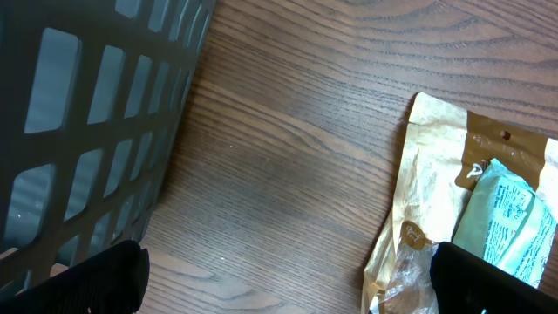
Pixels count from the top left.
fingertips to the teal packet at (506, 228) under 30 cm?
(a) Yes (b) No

(a)

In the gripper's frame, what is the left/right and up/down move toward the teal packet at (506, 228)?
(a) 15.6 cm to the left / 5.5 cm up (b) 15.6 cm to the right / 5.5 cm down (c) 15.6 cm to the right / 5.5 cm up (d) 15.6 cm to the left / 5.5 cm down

(b)

